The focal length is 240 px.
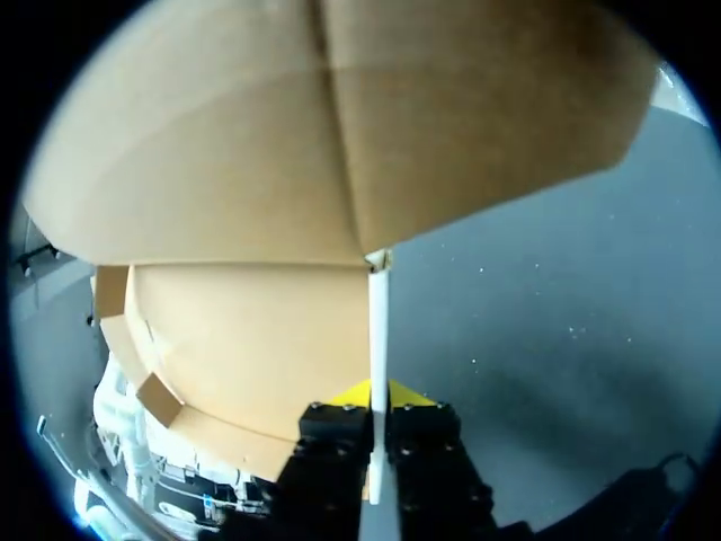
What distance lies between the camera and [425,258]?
0.306 m

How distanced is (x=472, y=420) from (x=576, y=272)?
15.4cm

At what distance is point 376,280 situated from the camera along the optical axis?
73 mm

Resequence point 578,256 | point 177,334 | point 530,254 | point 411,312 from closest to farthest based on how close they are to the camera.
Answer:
point 177,334, point 578,256, point 530,254, point 411,312

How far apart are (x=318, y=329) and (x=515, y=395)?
0.157 metres

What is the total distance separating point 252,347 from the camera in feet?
0.378

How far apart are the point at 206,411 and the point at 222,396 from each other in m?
0.044

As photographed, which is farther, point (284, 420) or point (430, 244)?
point (430, 244)

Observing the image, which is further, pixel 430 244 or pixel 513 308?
pixel 430 244

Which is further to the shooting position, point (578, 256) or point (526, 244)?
point (526, 244)

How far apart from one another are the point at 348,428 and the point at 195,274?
115mm

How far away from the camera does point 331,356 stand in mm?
112

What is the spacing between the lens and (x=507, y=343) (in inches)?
6.92

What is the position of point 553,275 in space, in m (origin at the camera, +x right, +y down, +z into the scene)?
(0.152, -0.012, 0.161)

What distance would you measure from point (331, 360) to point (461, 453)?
0.248 ft

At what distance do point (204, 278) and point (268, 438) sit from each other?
12.2 cm

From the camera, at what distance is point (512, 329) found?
177 millimetres

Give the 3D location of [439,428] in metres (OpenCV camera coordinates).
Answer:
(0.021, 0.046, 0.067)

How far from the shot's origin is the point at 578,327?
0.424 ft

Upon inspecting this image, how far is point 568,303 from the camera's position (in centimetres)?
14.3

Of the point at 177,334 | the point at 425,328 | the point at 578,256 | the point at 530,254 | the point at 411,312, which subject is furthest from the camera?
the point at 411,312

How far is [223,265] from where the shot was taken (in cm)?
10.2

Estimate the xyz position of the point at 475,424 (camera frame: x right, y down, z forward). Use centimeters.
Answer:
(8.4, 11.4, 16.4)
